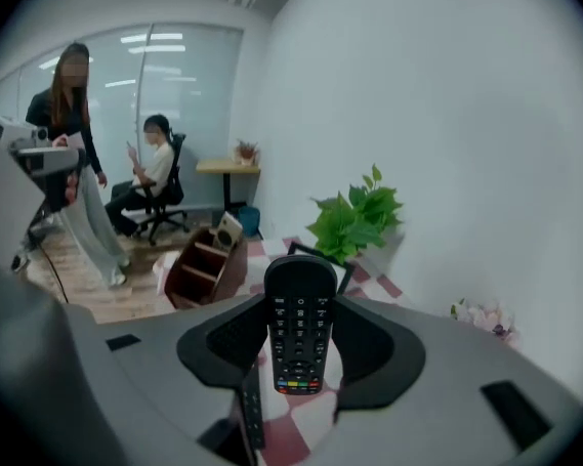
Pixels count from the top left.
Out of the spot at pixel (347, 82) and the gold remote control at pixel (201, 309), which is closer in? Gold remote control not visible.
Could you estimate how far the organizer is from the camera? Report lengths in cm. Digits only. 31
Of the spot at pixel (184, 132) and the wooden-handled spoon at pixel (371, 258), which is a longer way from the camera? No wooden-handled spoon in this image.
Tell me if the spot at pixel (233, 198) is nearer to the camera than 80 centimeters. No.
